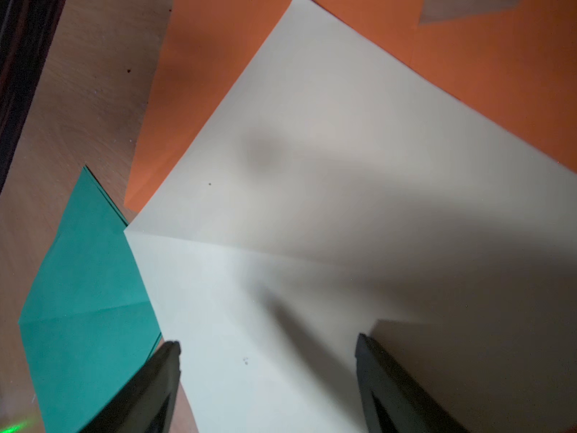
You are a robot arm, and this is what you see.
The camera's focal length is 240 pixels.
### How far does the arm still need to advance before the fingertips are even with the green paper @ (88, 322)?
8.0 centimetres.

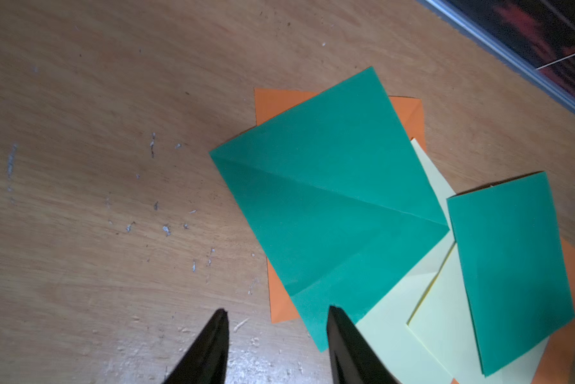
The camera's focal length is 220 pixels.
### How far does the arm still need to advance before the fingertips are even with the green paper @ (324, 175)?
13.0 centimetres.

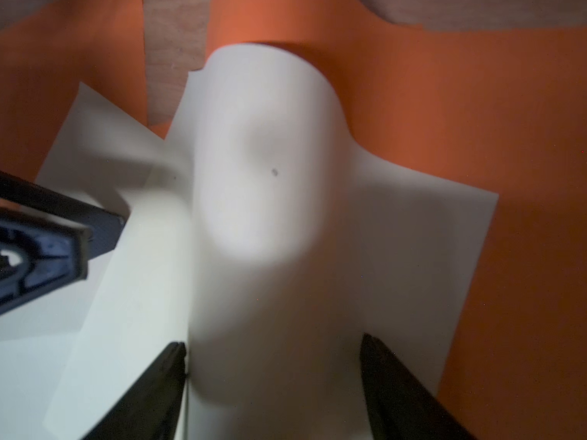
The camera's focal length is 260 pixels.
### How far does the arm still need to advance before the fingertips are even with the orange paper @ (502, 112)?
3.6 centimetres.

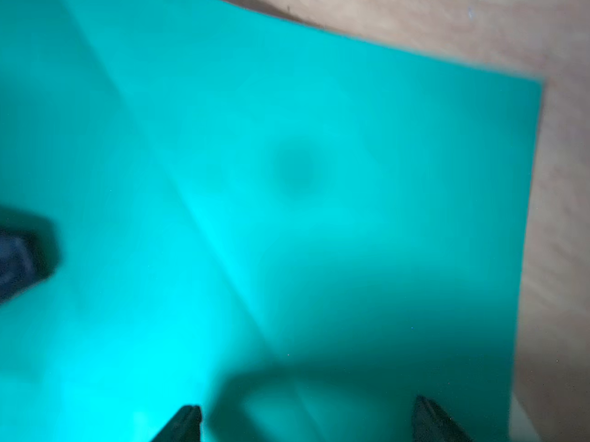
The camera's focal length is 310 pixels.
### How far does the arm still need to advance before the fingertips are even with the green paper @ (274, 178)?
4.7 centimetres.

